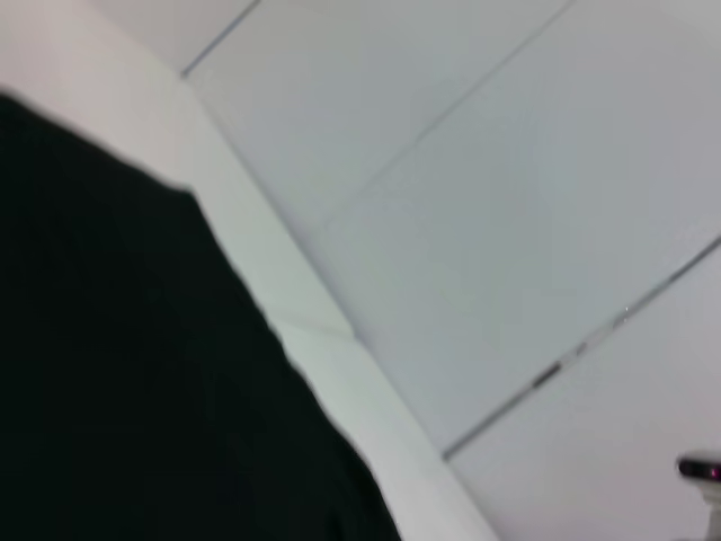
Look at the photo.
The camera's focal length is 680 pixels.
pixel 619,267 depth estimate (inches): 35.2
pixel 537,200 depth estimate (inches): 37.4
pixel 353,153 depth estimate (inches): 42.5
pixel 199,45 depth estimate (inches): 46.3
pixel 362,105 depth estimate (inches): 42.7
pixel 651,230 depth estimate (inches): 34.9
